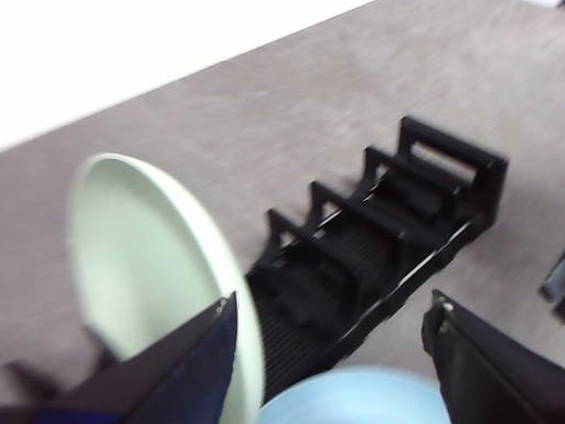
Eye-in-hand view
Is the left half of the image free of the part of the long black plate rack located at (414, 207)?
yes

Does the left half of the photo contain less or more of the pale green plate located at (139, 263) than the right half?
more

Would tapping the long black plate rack located at (414, 207) from the left move it closer to the middle of the image?
no

